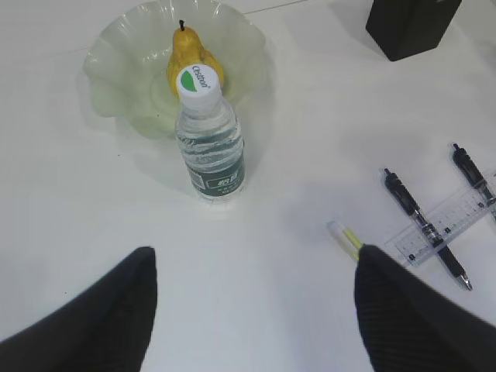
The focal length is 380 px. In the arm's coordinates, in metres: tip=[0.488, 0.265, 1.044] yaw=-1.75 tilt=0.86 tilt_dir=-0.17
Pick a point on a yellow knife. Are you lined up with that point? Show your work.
Yellow knife: pixel (345, 236)
Where the gripper would land if it went straight down: (251, 343)
Error right in the image ≈ 0.097 m
Error up in the image ≈ 0.102 m
Image right, in the arm's axes = (cos(yaw), sin(yaw)) = (cos(-1.75), sin(-1.75)) = (-0.178, -0.984)
Image up, in the arm's axes = (-sin(yaw), cos(yaw)) = (0.984, -0.178)
Move = error right × image right + error up × image up = 0.097 × (-0.178, -0.984) + 0.102 × (0.984, -0.178) = (0.083, -0.114) m
Target = tip + move = (0.488, 0.265) + (0.083, -0.114) = (0.571, 0.151) m
Length of the move = √(0.083² + (-0.114)²) = 0.141 m
Lined up (within 0.02 m)? 0.141 ≥ 0.02, so no
